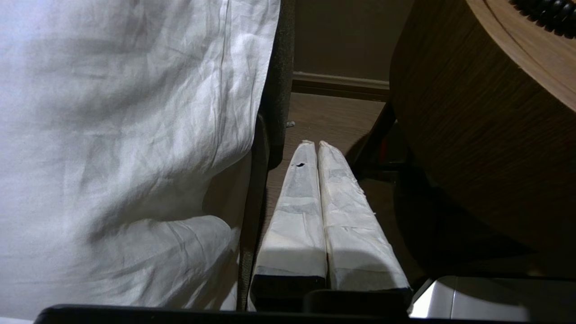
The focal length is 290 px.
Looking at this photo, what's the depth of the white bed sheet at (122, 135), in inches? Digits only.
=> 5.6
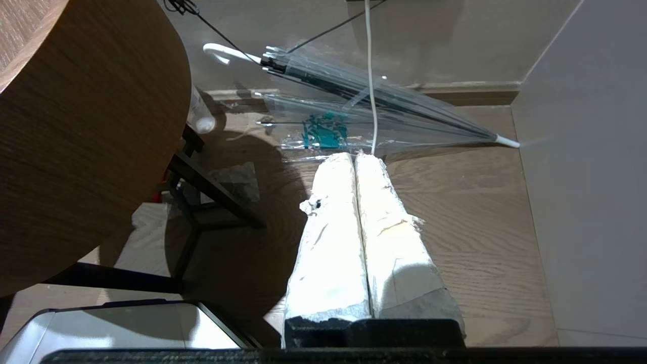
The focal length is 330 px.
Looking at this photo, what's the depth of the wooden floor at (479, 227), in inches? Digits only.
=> 29.0
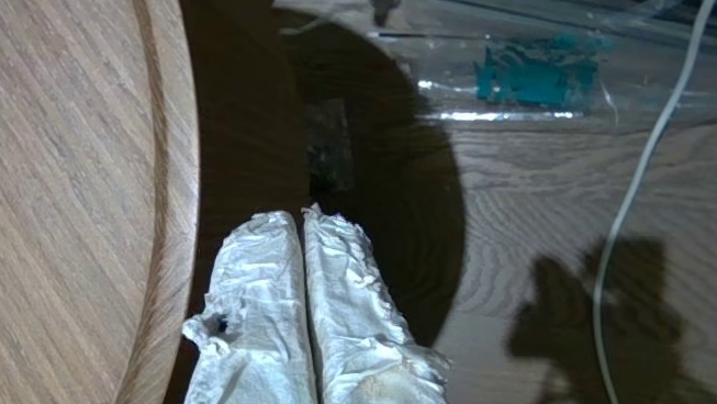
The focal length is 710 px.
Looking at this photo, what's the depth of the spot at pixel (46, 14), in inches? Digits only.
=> 8.5
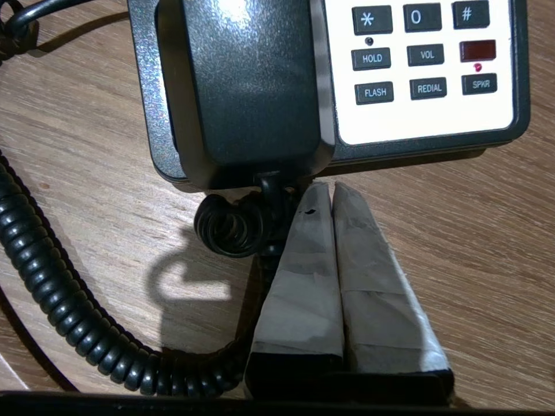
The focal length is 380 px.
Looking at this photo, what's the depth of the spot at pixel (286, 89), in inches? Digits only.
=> 3.9
